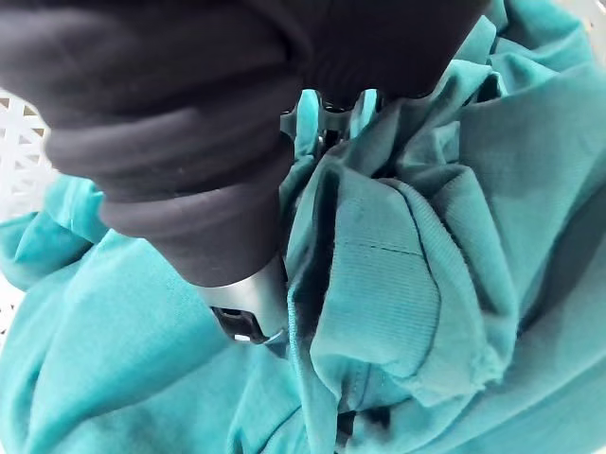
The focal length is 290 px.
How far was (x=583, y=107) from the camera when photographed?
0.300 feet

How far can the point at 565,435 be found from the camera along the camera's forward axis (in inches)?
3.52

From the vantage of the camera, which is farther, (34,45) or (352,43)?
(352,43)

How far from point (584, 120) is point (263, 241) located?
4.37 inches

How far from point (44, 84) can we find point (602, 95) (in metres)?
0.145

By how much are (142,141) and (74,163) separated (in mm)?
15

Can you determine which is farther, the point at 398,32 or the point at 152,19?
the point at 398,32

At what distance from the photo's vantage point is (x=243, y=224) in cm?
6.4

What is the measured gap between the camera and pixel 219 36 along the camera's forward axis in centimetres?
4.3

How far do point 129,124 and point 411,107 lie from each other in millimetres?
91

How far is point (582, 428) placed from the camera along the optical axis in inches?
3.39

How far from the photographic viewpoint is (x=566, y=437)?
0.089 meters

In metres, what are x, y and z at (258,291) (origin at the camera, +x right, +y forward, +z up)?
(-0.010, 0.073, -0.014)

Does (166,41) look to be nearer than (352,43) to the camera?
Yes

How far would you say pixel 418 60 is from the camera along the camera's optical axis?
0.223 ft

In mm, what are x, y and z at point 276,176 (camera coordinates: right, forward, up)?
(-4, 63, 14)

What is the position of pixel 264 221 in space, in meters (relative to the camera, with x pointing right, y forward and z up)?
(-0.008, 0.067, 0.004)

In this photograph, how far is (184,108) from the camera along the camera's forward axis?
0.046 metres

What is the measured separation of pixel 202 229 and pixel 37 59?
3.6cm

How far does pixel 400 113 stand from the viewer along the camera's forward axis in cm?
9.9
